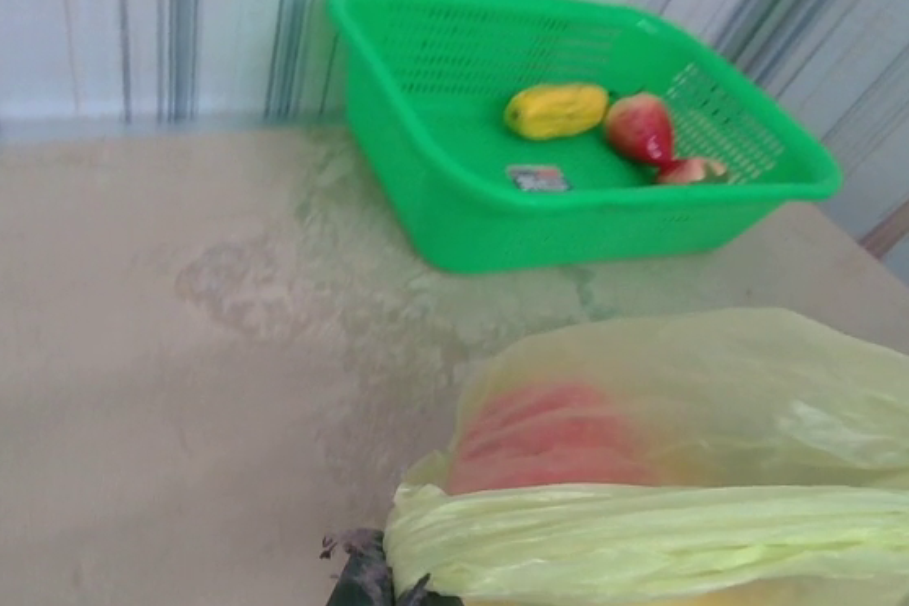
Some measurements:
### What would you say the width of the red fruit at (639, 132) is? Tell me briefly.
58mm, roughly.

### Not the length, the width: how wide is the yellow fruit at (544, 109)? Tell me briefly.
I'd put it at 44mm.

### depth of the yellow fruit at (544, 109)
Tell me briefly.
Maybe 543mm.

